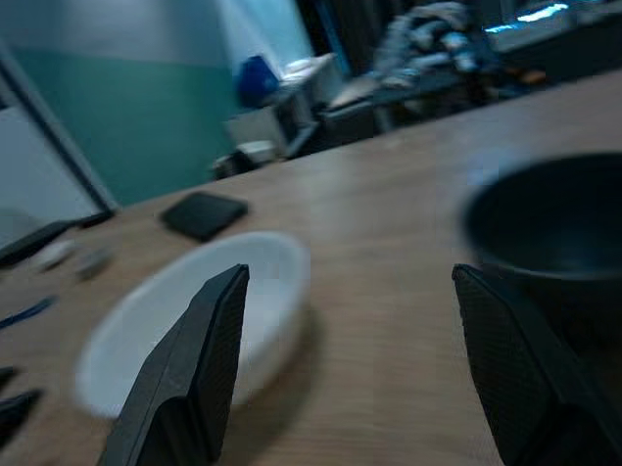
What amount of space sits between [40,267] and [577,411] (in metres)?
0.703

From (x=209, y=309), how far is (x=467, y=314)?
0.063 m

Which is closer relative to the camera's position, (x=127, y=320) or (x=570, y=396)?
(x=570, y=396)

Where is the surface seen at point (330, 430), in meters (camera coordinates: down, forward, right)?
(0.094, 0.192, 0.009)

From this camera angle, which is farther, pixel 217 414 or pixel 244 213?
pixel 244 213

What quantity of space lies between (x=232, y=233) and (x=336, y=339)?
0.738ft

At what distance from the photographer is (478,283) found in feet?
0.307

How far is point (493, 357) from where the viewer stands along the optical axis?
3.35 inches

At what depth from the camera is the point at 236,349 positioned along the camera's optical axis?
0.309ft

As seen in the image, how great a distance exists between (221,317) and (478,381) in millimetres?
61

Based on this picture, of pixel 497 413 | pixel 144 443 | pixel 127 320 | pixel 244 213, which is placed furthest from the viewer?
pixel 244 213

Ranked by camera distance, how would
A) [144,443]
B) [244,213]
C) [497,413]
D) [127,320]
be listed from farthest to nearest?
[244,213], [127,320], [497,413], [144,443]

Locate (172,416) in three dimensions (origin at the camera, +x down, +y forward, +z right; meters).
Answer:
(0.030, 0.066, -0.023)

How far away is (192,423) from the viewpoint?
0.228 feet

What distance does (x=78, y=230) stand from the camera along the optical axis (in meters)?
0.704

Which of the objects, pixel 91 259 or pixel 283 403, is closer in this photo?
pixel 283 403

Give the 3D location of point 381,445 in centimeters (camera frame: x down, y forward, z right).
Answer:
(9.3, 17.4, 3.1)

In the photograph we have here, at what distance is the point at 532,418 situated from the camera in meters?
0.069

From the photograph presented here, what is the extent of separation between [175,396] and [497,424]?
0.064m

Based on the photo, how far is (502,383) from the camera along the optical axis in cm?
8.0

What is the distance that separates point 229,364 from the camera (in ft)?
0.287

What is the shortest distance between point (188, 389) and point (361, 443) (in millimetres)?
139

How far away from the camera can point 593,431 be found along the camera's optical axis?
6.2 centimetres
